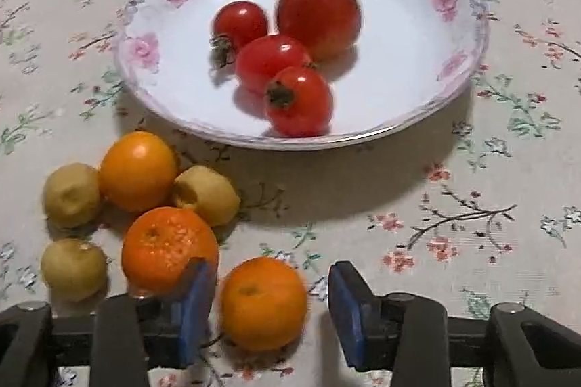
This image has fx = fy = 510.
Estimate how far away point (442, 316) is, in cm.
9.4
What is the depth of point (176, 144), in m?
0.24
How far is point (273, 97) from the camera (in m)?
0.20
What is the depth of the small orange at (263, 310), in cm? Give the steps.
True size ≈ 3.2 cm
Opposite edges: (263, 257), (263, 350)
Size in the image = 350 - 257 = 93 px
Distance from the camera = focal length × true size / size in the image = 510 × 3.2 / 93 = 17.5 cm
